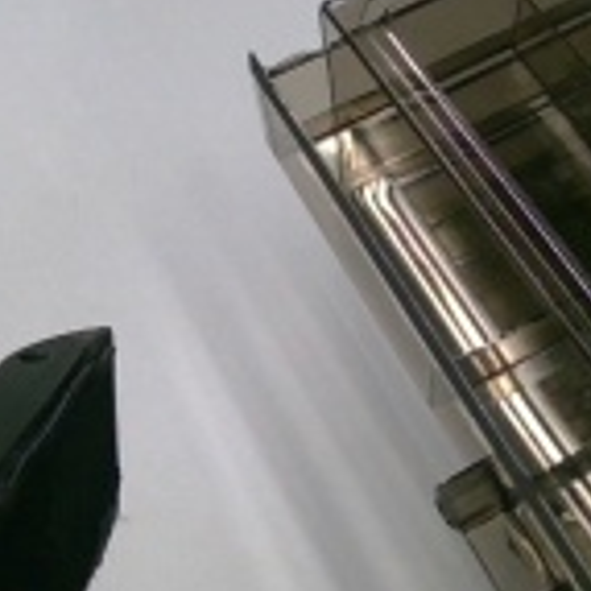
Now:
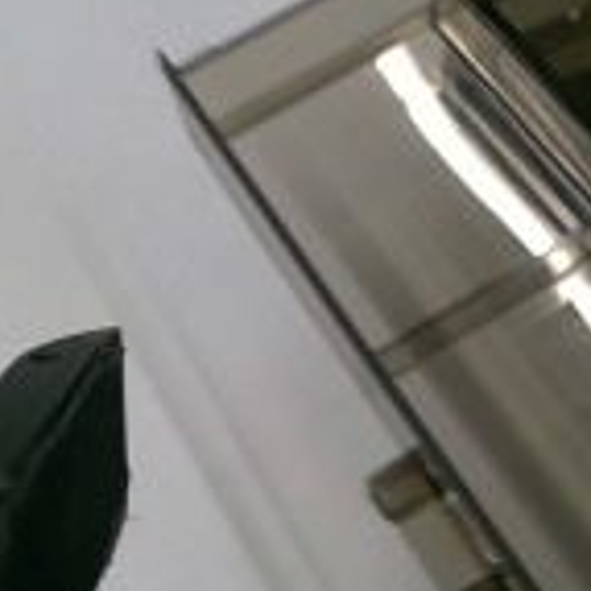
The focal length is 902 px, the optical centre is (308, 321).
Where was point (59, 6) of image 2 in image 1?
out of view
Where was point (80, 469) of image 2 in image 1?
on the gripper
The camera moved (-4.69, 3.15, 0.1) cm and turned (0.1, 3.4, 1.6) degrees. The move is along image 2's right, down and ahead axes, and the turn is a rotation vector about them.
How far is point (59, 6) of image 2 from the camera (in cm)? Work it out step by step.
Match in image 1: out of view, so can't triangulate
Depth ≈ 32.6 cm
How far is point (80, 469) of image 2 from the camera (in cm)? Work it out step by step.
Match in image 1: it moves with the camera, so can't triangulate
Depth ≈ 8.5 cm
